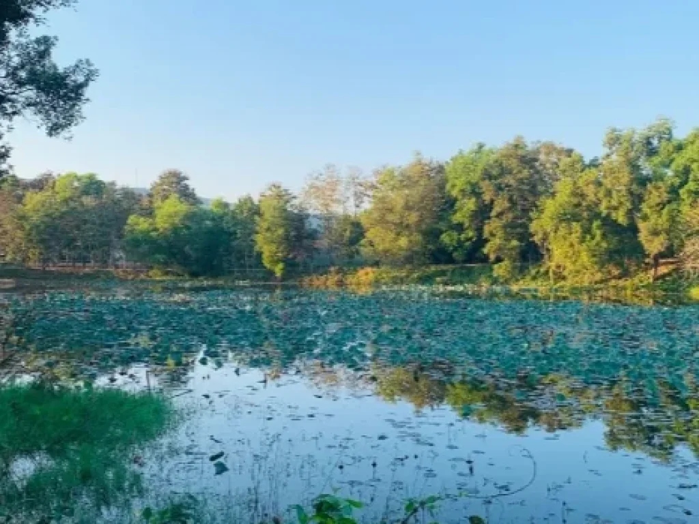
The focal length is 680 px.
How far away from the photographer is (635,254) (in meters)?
36.4

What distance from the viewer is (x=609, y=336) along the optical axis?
14891 millimetres

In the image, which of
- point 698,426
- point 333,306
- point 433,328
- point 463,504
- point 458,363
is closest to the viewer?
point 463,504

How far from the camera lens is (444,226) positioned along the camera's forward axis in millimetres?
44406

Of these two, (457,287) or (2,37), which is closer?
(2,37)

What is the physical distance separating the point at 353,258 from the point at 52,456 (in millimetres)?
41835

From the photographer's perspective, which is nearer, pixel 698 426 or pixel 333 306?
pixel 698 426

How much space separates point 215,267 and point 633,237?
27.9 m

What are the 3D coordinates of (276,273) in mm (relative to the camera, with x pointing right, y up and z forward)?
(-4960, -761, 46250)

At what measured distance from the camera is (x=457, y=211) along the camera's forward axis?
44594 millimetres

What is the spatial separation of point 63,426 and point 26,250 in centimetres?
4705

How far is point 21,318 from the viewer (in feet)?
57.6

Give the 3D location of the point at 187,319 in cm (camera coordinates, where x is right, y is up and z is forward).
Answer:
(-428, -152, 1806)

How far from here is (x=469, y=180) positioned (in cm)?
4472

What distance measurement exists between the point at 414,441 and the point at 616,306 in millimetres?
17783

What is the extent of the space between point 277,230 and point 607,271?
20558 millimetres

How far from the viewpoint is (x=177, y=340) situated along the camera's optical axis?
46.0 ft

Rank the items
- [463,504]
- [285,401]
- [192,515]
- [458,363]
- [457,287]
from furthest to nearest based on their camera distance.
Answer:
[457,287] > [458,363] > [285,401] > [463,504] > [192,515]

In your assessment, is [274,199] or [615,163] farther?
[274,199]

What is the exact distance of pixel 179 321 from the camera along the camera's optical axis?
1769cm

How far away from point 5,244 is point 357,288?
27.4 meters

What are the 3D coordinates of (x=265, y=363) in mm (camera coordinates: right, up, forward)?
(-1434, -1738, 11734)

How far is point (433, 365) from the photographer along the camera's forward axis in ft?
37.6
